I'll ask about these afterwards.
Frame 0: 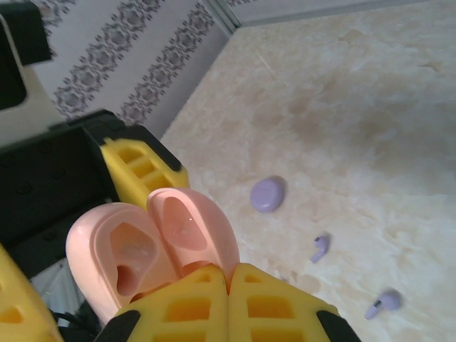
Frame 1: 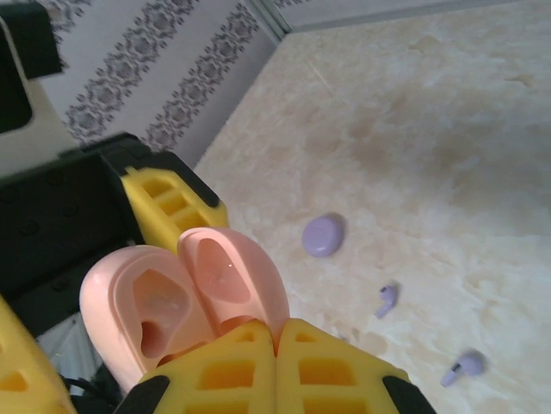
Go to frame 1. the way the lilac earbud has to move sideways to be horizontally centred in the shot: left.
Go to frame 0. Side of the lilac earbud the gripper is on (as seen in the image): left
